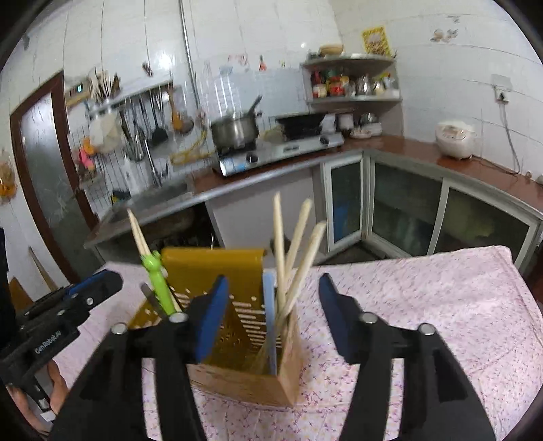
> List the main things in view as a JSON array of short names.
["mustard-brown container", "long-handled utensils", "floral table cover", "metal pot", "hanging kitchen tools", "countertop", "cabinets", "corner shelf", "black gripper parts"]
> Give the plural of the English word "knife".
The plural of "knife" is "knives".
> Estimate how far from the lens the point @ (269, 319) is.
5.7 inches
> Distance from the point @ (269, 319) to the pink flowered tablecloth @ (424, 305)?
9.8 inches
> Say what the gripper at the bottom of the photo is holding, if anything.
It isn't holding anything; its fingers are open.
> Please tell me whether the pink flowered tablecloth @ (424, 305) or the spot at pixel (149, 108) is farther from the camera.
The spot at pixel (149, 108)
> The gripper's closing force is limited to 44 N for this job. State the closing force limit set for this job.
44 N
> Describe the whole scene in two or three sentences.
A mustard-brown container holding several long-handled utensils stands on a table with a light floral cover. Behind it is a kitchen with a dark countertop, grey cabinets, a metal pot and tools hanging on the wall. Black gripper parts reach in from the bottom and the left.
